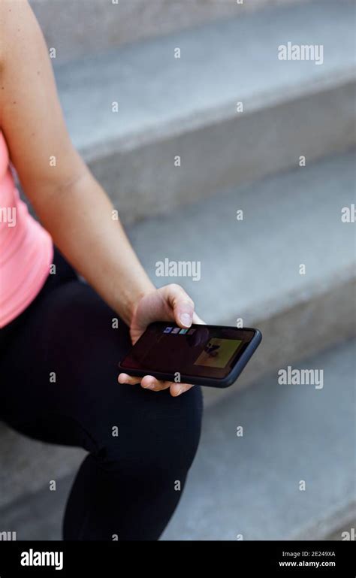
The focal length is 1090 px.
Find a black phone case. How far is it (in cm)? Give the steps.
Pixel: (206, 379)
Opposite edges: (122, 372), (257, 346)
Size in pixels = sqrt((257 - 122)^2 + (372 - 346)^2) = 137 px
True size ≈ 13.9 cm
Distance = focal length * true size / size in pixels = 1090 * 13.9 / 137 = 110.6 cm
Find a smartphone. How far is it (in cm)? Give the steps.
Pixel: (192, 354)
Opposite edges: (119, 363), (255, 349)
Size in pixels = sqrt((255 - 119)^2 + (363 - 349)^2) = 137 px
True size ≈ 14.4 cm
Distance = focal length * true size / size in pixels = 1090 * 14.4 / 137 = 114.6 cm
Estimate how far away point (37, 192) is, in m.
1.290
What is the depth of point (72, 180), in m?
1.286
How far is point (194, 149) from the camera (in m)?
1.682
